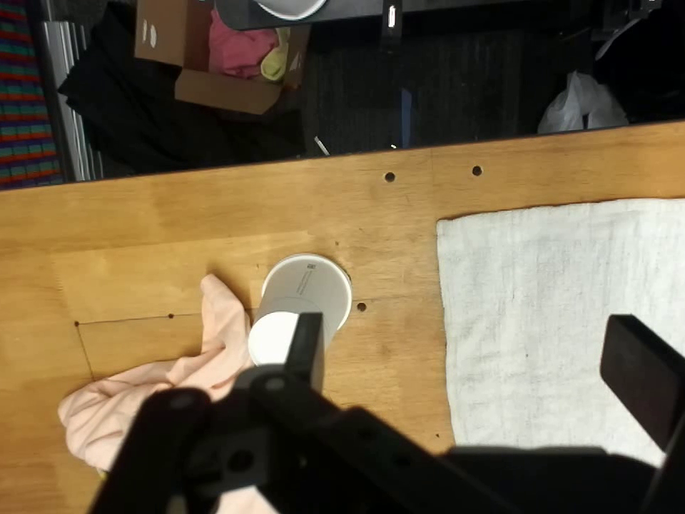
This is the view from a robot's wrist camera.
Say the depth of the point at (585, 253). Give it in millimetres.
487
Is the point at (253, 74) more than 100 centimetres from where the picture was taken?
yes
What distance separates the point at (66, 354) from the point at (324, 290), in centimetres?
31.6
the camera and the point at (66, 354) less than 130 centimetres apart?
yes
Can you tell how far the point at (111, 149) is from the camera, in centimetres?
139.6
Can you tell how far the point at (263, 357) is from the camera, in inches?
17.0
